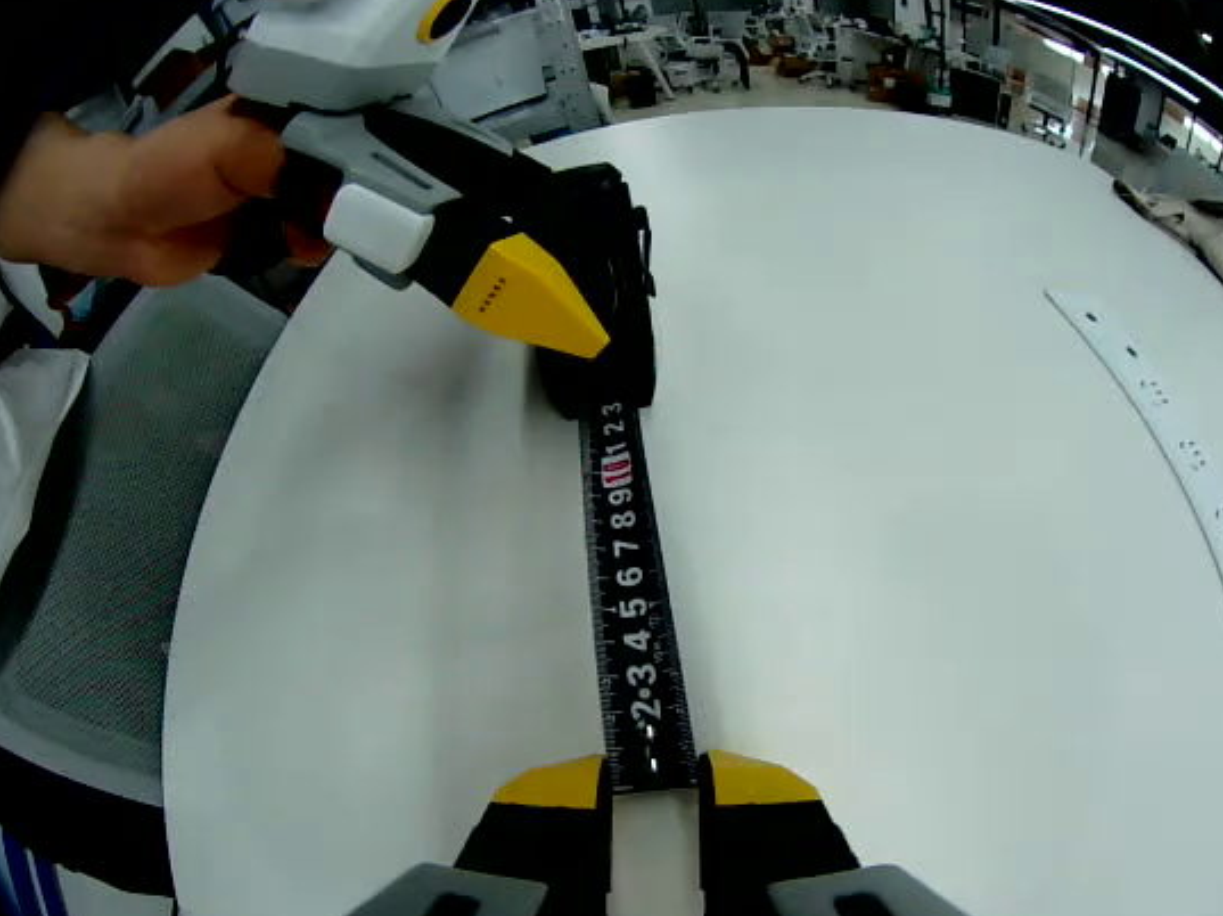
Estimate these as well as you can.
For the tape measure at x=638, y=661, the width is 20 mm.
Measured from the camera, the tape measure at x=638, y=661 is 123 mm away.
